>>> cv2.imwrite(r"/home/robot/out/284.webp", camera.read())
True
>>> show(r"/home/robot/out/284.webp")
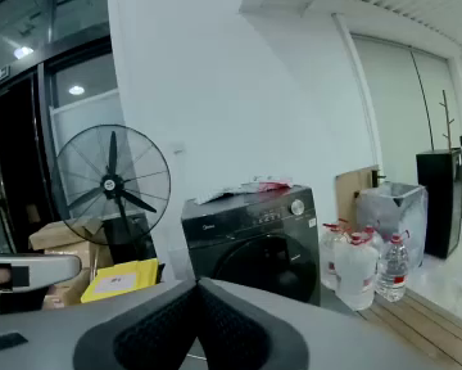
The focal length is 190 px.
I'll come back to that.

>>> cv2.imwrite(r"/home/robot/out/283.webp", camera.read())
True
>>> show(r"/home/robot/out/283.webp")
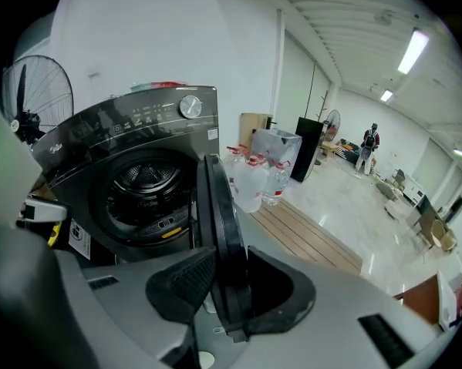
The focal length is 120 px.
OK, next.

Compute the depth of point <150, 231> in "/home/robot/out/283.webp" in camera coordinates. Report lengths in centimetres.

About 43.5 cm from the camera.

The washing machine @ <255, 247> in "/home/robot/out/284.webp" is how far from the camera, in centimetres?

It's roughly 76.6 cm from the lens.

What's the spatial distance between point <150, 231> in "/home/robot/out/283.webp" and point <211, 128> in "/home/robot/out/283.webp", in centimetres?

About 50.1 cm.

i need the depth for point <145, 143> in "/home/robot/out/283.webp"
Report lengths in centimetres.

Looks like 25.7 cm.

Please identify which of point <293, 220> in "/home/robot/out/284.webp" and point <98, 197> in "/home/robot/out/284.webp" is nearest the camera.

Point <293, 220> in "/home/robot/out/284.webp" is the nearer one.

